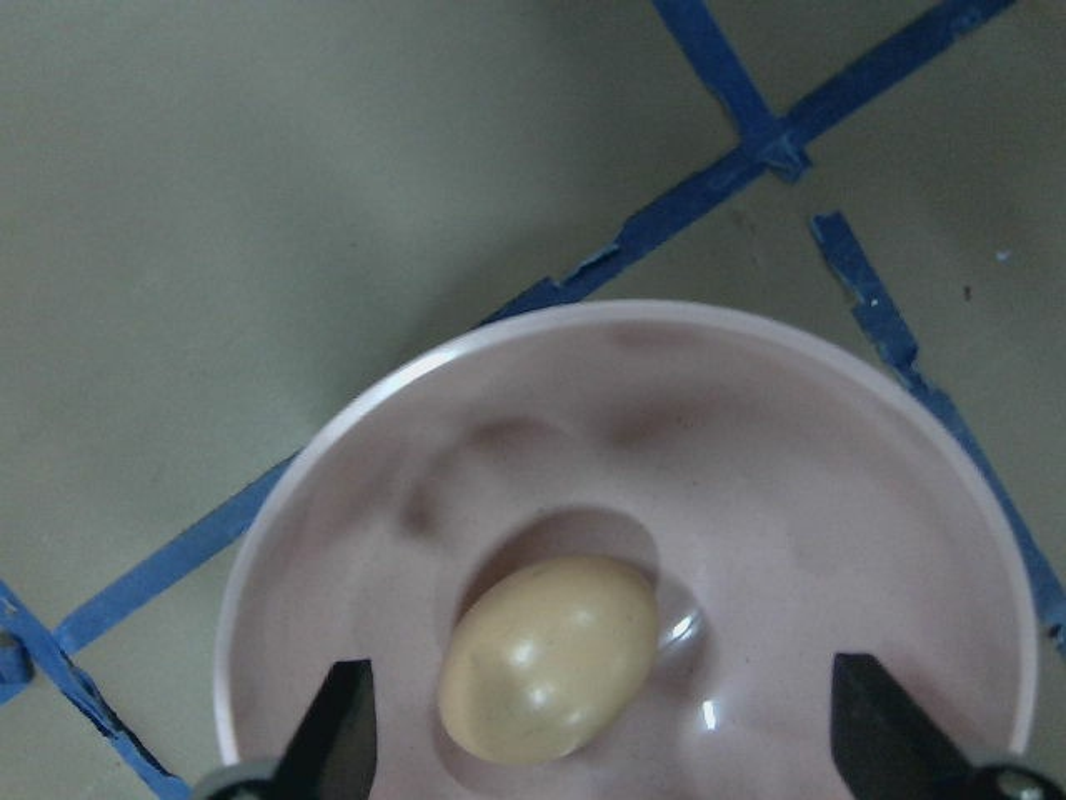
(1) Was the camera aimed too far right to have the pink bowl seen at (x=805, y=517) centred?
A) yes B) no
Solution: B) no
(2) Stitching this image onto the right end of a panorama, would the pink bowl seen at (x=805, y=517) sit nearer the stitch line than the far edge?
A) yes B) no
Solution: B) no
